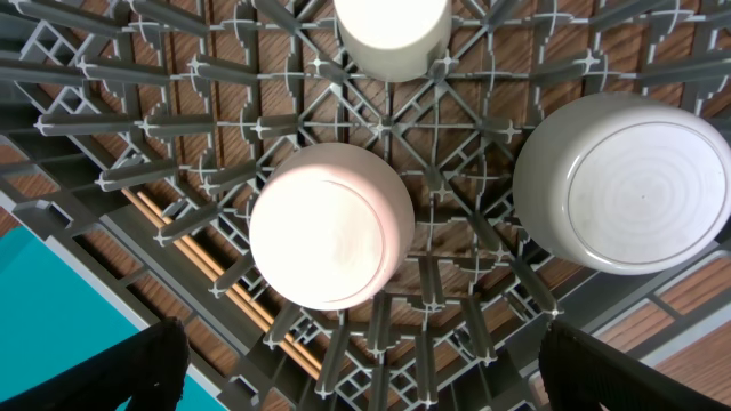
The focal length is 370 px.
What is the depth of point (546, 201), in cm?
22.3
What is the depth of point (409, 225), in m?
0.264
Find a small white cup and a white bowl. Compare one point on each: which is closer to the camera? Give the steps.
Small white cup: at (623, 175), depth ≈ 20.5 cm
White bowl: at (331, 228), depth ≈ 23.1 cm
Compare the depths: 20.5 < 23.1
Answer: small white cup
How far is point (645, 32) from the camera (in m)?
0.266
